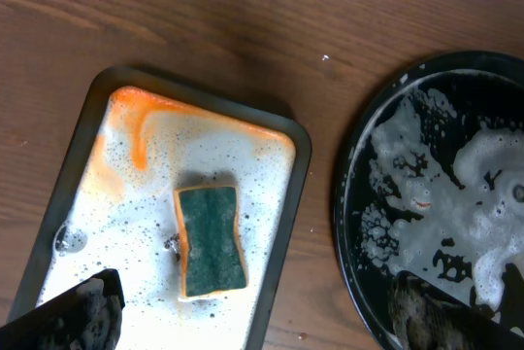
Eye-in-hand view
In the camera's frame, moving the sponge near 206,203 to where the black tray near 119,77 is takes 8 cm to the left, 11 cm up and 1 cm forward.
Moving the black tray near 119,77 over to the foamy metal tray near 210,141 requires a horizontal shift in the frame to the right.
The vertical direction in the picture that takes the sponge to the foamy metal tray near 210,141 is up.
